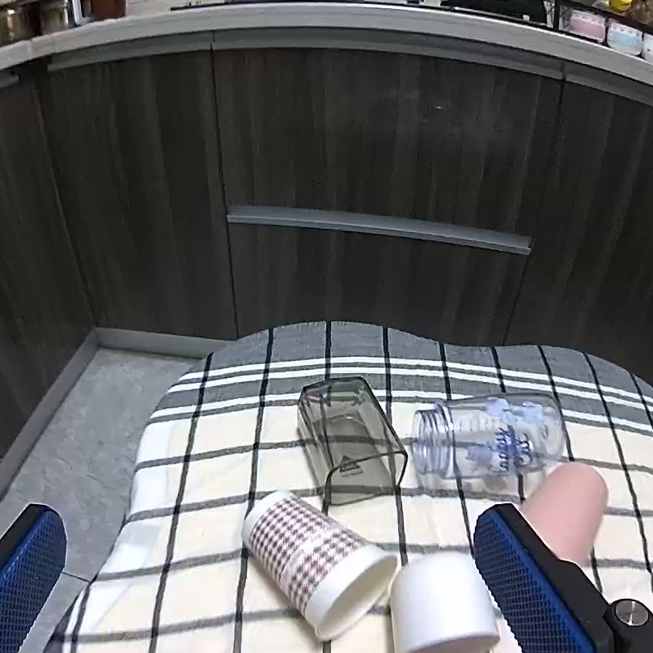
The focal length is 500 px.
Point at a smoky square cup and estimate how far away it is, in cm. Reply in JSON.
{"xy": [350, 440], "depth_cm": 39.0}
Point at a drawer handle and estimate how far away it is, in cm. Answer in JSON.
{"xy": [375, 230], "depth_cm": 88.8}
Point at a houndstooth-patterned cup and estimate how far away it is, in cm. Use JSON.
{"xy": [316, 562], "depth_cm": 28.9}
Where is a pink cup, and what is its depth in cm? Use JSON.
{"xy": [570, 509], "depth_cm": 29.7}
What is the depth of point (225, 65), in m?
0.73
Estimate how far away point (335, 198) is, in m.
0.87
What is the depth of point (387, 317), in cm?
101.8
